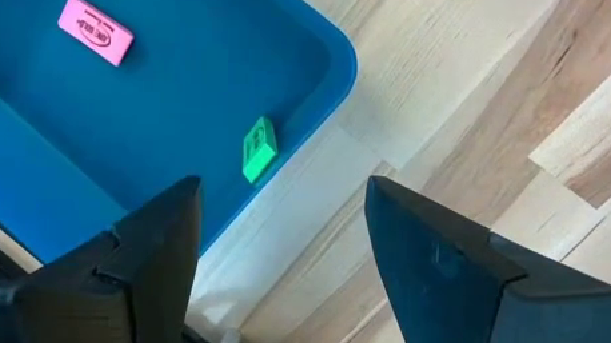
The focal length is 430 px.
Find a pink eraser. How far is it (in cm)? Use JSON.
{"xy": [96, 30], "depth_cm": 25.6}
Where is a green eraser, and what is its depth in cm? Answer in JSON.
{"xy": [259, 150], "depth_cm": 21.4}
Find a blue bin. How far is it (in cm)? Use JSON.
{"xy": [156, 52], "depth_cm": 26.1}
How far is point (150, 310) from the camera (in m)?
0.064
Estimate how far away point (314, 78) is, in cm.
24.3
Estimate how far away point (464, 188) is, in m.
0.236
